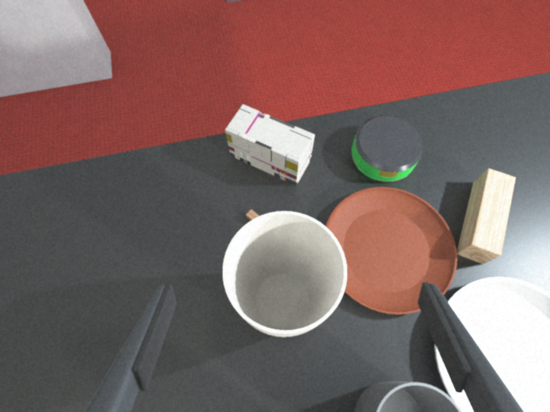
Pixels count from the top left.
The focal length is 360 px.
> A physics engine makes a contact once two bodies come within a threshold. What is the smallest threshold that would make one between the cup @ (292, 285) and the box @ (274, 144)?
10.4 cm
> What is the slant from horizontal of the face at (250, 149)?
90°
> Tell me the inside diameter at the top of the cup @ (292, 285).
9.0 cm
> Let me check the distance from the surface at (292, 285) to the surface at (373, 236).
11.7 cm
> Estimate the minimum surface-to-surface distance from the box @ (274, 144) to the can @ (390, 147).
5.5 cm
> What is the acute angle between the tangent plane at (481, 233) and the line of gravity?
90°
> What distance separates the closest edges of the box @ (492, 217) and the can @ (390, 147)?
7.7 cm
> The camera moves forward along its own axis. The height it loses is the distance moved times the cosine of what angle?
24°
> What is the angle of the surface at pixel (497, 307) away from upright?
90°
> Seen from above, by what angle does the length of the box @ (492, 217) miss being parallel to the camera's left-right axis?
67°
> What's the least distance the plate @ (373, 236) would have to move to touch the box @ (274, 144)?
5.9 cm
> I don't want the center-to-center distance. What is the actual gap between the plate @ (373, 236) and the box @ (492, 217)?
0.6 cm
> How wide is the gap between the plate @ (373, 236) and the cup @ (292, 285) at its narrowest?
2.7 cm
